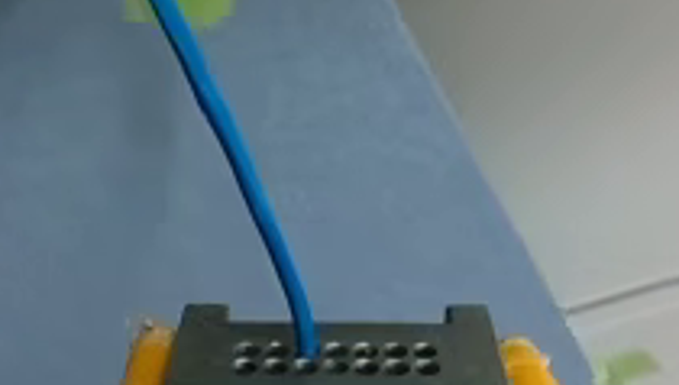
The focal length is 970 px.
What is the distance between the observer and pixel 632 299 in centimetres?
72.4

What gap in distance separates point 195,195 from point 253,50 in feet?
0.376

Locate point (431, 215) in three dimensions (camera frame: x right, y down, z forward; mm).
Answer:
(64, 16, 677)

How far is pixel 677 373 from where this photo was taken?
2.647 feet

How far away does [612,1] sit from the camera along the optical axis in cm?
72.8

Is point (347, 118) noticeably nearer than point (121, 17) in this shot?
No

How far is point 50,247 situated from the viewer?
0.685 m

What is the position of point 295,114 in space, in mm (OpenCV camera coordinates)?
(-29, -51, 642)

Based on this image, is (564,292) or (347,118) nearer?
(347,118)

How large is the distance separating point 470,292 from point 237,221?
17.6cm

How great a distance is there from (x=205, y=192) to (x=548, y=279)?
0.898 ft

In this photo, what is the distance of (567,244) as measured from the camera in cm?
75.3

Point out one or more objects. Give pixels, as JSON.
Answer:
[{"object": "dark grey connector", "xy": [331, 376]}, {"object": "blue cable", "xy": [192, 66]}]

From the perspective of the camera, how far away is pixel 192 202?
672 mm

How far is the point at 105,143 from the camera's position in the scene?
652 millimetres

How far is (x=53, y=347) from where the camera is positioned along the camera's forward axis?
71.9cm

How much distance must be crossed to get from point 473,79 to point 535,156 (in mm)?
82

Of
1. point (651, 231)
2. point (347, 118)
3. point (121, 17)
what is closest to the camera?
point (121, 17)
